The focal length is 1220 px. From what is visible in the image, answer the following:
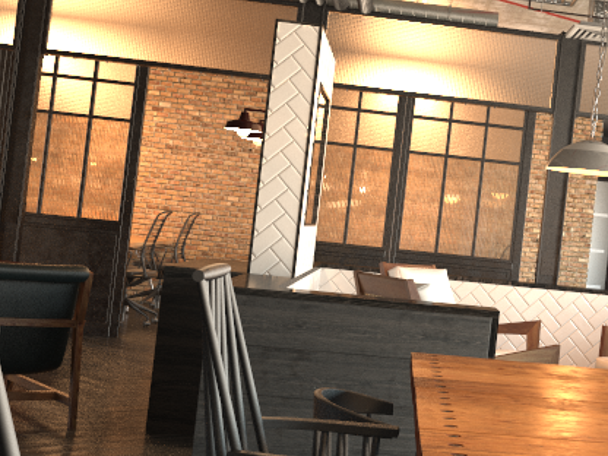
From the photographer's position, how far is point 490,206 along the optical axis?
10.3 metres

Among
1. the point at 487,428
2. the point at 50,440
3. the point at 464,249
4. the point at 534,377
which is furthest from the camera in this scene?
the point at 464,249

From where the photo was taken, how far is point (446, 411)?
2389 mm

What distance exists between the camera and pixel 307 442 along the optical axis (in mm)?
5113

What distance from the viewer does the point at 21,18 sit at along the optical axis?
31.0ft

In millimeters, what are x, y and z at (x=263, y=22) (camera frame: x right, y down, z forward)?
(-271, -1535, 9348)

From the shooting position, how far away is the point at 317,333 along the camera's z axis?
5.11 m

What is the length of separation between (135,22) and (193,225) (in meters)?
5.01

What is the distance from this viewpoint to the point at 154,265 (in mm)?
11977

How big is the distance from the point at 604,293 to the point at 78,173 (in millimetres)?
4505

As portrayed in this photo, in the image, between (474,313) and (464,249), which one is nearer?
(474,313)

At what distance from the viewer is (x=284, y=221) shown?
6296 millimetres

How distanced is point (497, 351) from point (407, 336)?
7.46ft

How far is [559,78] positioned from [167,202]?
6.14m

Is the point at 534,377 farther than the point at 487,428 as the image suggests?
Yes

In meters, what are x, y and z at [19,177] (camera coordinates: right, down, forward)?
(-1.98, -0.37, 9.48)

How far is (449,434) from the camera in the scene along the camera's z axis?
2126 millimetres

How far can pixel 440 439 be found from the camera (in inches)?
81.4

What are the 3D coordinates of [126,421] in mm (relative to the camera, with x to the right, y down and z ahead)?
(-860, 988, 6594)

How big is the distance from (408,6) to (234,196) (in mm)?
4734

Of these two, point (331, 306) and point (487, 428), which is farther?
point (331, 306)

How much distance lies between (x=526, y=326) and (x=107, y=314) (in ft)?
13.7

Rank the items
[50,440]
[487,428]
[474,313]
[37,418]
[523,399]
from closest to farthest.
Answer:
[487,428] < [523,399] < [474,313] < [50,440] < [37,418]
